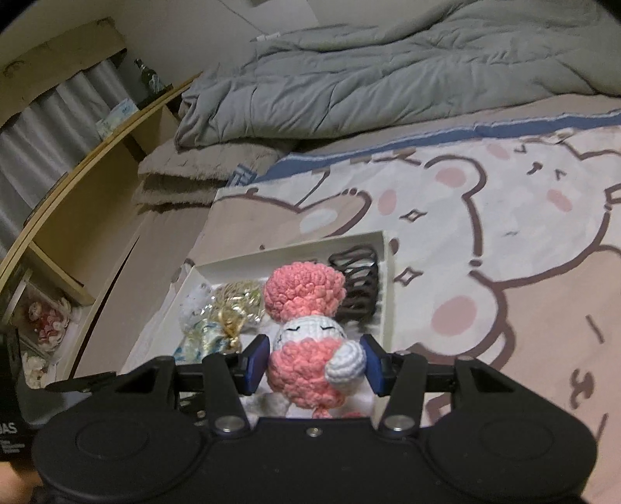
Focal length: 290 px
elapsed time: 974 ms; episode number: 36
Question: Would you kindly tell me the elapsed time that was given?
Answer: 974 ms

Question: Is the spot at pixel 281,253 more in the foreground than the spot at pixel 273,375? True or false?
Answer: false

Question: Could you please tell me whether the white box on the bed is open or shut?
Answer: Open at the top

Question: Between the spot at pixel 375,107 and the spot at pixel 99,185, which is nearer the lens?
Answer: the spot at pixel 375,107

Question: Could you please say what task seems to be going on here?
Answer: The gripper seems to be picking up a crocheted toy from, or placing it into, a white box.

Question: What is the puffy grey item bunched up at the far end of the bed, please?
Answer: A quilt or comforter

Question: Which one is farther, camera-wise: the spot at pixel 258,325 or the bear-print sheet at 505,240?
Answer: the spot at pixel 258,325

